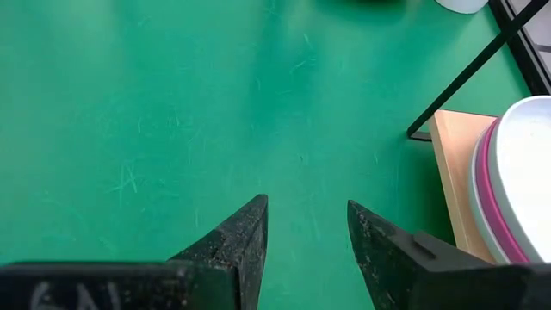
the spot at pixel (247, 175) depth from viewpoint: 27 centimetres
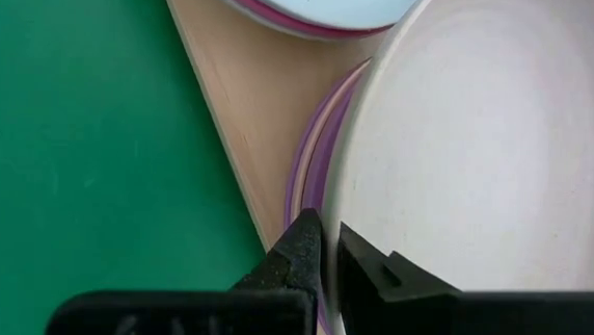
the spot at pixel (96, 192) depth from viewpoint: 19 centimetres
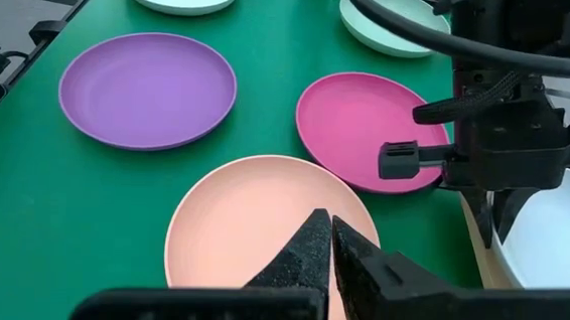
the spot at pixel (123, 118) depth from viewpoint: 37 centimetres
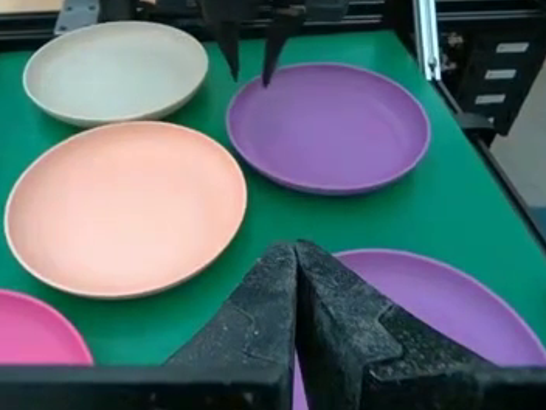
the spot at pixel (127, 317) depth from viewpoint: 36 centimetres
